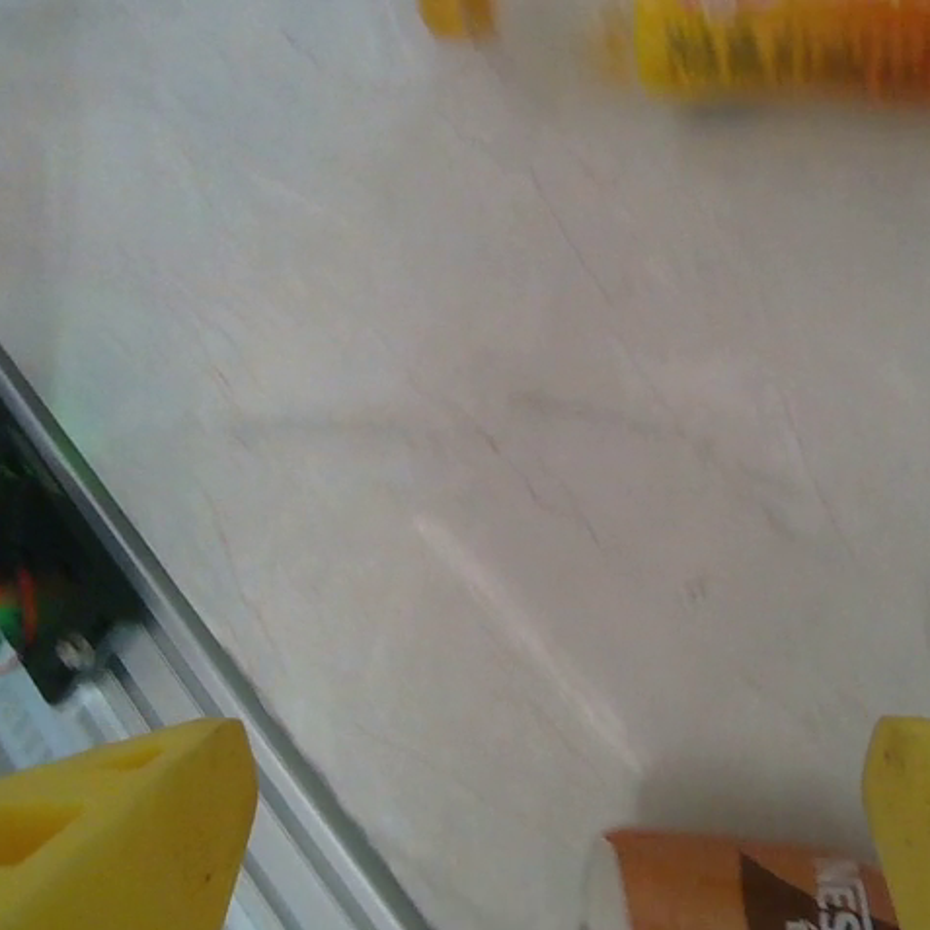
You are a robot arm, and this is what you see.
Input: Of the two upright gridlines in a rule-of-thirds overlay, which one, right or left, is closer to the brown-labelled bottle at <749, 888>?
(A) right (B) left
Output: A
Input: To push the orange-labelled bottle at <847, 39> toward the gripper, which side of it should your hand go on, right or left, as seen from the camera?
(A) left (B) right
Output: B
Input: With y growing downward, would a filter keeping objects whose y is smaller than the y of the orange-labelled bottle at <847, 39> keep the brown-labelled bottle at <749, 888>?
(A) no (B) yes
Output: A
Input: From the wrist camera's view, which side of the orange-labelled bottle at <847, 39> faces away from the gripper: left or right?
(A) left (B) right
Output: B
